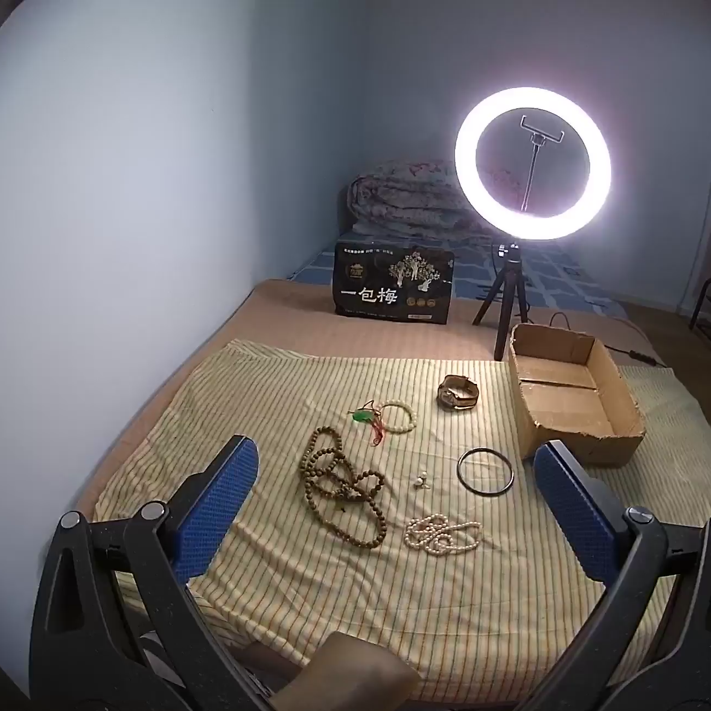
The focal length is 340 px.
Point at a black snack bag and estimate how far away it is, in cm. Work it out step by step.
Pixel: (390, 282)
Endpoints: (333, 277), (451, 287)
Size in the image = sqrt((451 - 333)**2 + (287 - 277)**2) = 118 px
True size ~ 22.9 cm
Distance = focal length * true size / size in the image = 340 * 22.9 / 118 = 66.0 cm
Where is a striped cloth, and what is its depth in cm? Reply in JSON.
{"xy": [481, 621], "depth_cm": 21.4}
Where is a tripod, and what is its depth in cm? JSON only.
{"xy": [508, 280], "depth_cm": 55.4}
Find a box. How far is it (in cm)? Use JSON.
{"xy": [572, 396], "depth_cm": 47.3}
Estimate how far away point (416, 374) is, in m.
0.52
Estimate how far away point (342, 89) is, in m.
1.01
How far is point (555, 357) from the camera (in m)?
0.55
